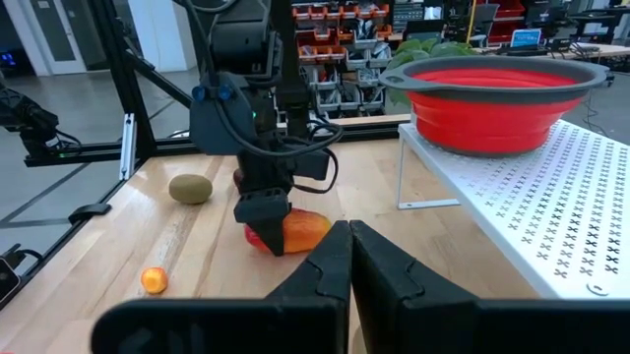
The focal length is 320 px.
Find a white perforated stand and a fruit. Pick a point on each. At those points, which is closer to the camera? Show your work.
White perforated stand: at (543, 198), depth ≈ 26.4 cm
Fruit: at (154, 279), depth ≈ 36.7 cm
Comparison: 26.4 < 36.7
Closer to the camera: white perforated stand
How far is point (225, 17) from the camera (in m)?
0.329
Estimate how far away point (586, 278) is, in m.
0.185
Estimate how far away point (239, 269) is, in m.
0.404
